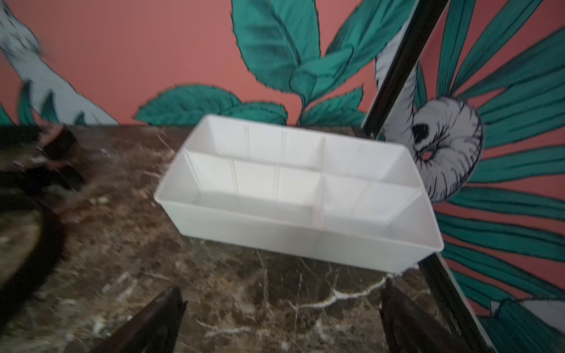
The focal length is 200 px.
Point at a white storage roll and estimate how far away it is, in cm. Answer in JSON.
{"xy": [275, 235], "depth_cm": 23.1}
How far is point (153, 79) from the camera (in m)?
0.386
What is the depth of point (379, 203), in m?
0.277
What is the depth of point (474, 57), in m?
0.275
